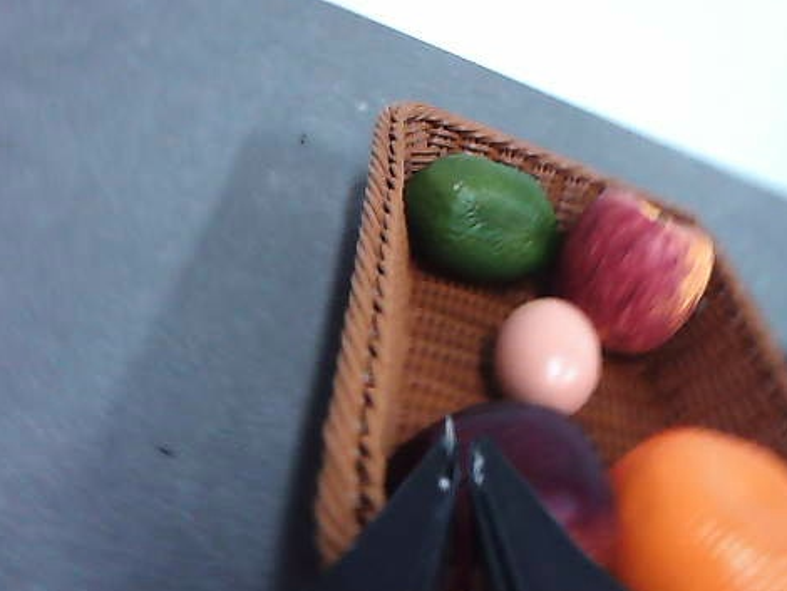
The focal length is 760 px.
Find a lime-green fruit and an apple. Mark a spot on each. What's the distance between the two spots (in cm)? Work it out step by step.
Lime-green fruit: at (481, 215), depth ≈ 34.7 cm
Apple: at (635, 270), depth ≈ 34.3 cm
Gap across the image ≈ 7.4 cm
Depth gap = 34.7 - 34.3 = 0.4 cm
Straight-line distance = √(gap across the image² + depth gap²) = √(7.4² + 0.4²) = 7.4 cm
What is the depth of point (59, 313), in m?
0.269
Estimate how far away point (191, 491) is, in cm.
23.6
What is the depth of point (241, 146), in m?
0.414
